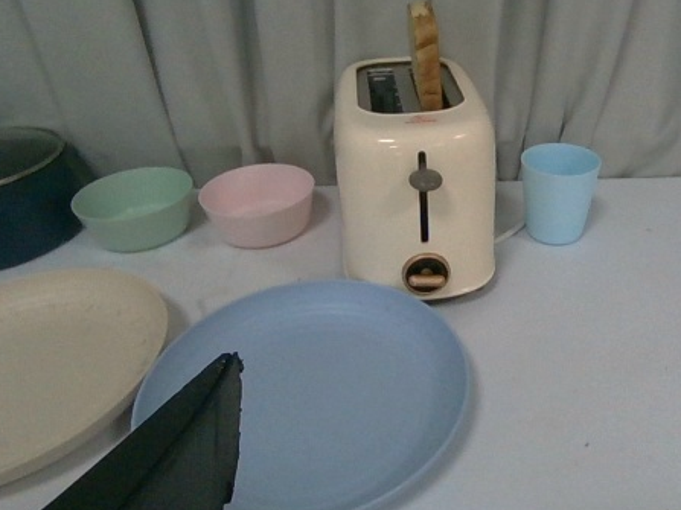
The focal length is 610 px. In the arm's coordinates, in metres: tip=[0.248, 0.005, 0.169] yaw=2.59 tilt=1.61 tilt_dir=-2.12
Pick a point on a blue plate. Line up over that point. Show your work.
Blue plate: pixel (310, 398)
Going straight down, the gripper lands: below the picture
Gap right in the picture ≈ -0.093 m
Gap up in the picture ≈ 0.248 m
Picture right, in the arm's axes = (cos(yaw), sin(yaw)) = (cos(2.59), sin(2.59)) = (-0.852, 0.524)
Picture up, in the arm's axes = (-sin(yaw), cos(yaw)) = (-0.524, -0.852)
Move = gap right × picture right + gap up × picture up = -0.093 × (-0.852, 0.524) + 0.248 × (-0.524, -0.852) = (-0.051, -0.260) m
New position = tip + move = (0.248, 0.005) + (-0.051, -0.260) = (0.197, -0.255) m
Distance to move = √((-0.051)² + (-0.260)²) = 0.265 m
Lined up to begin with (within 0.02 m)? 0.265 ≥ 0.02, so no
